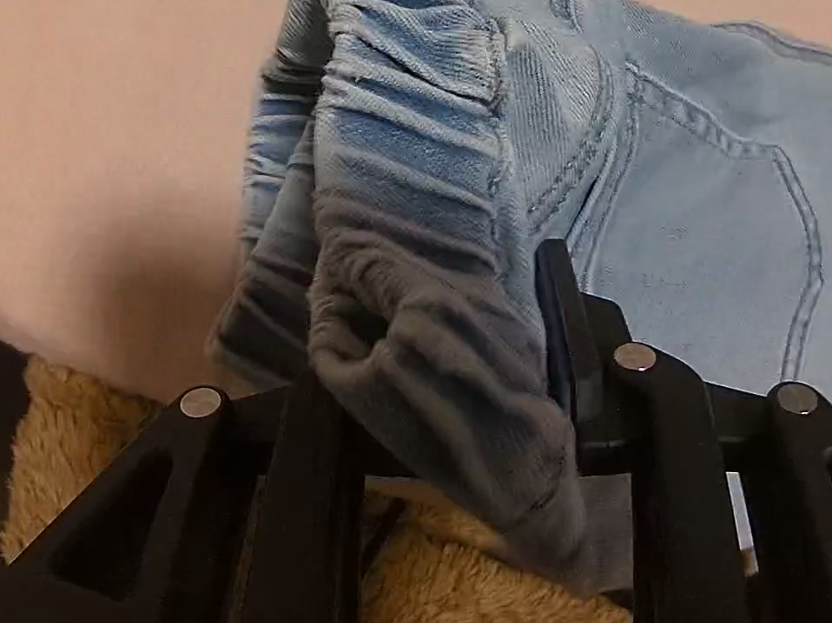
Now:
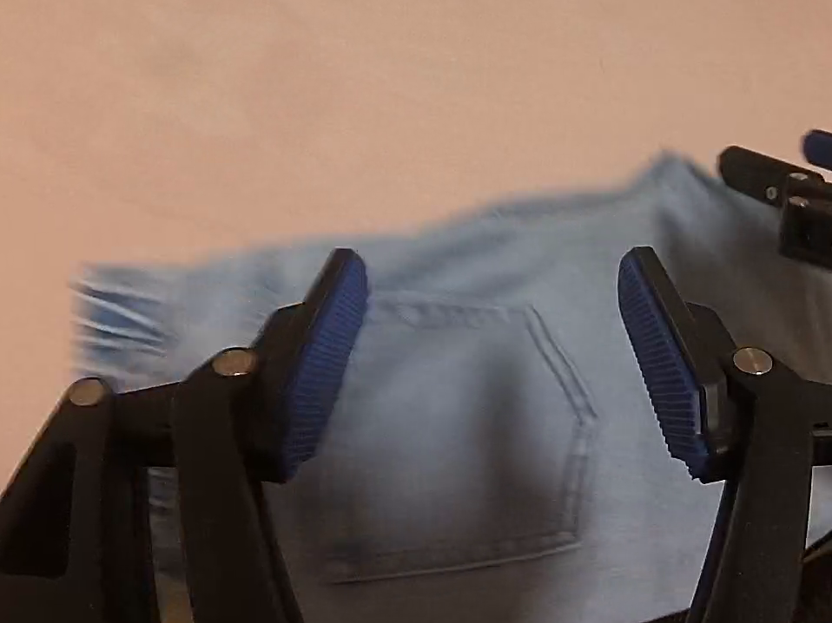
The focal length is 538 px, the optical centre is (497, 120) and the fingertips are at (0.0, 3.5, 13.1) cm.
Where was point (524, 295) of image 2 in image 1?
[771, 132]
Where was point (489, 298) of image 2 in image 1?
[739, 125]
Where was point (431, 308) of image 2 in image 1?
[693, 110]
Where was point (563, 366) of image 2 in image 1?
[808, 216]
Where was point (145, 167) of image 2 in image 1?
out of view
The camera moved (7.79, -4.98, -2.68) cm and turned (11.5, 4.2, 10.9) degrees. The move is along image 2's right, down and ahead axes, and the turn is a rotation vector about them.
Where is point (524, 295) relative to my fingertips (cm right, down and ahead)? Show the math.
Match in image 1: (771, 132)
Lens distortion: too large to triangulate
Estimated depth ≈ 21.5 cm
Right of the camera ≈ 1.1 cm
Down from the camera ≈ 7.3 cm
Offset = (right, down, depth) - fingertips = (1.1, 7.3, 21.5) - (0.0, 3.5, 13.1) = (1.1, 3.8, 8.4) cm
Between the fingers? no
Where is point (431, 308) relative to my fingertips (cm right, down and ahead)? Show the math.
Match in image 1: (693, 110)
Lens distortion: small
Corrected for the turn = (693, 110) rotated by (-11.5, -4.2, -10.9) degrees = (656, 184)
Shift in x = 656 - 431 = 225 px
Pixels from centre = 656 - 497 = 159 px
Depth = (focal length × move right - pixels from centre × move ahead) / shift = (538 × 7.79 - 159 × (-2.68)) / 225 = (4191.02 - (-426.12)) / 225 = 4617.14 / 225 = 20.5 cm
Right of the camera ≈ -2.7 cm
Down from the camera ≈ 7.5 cm
Offset = (right, down, depth) - fingertips = (-2.7, 7.5, 20.5) - (0.0, 3.5, 13.1) = (-2.7, 4.0, 7.4) cm
Between the fingers? no
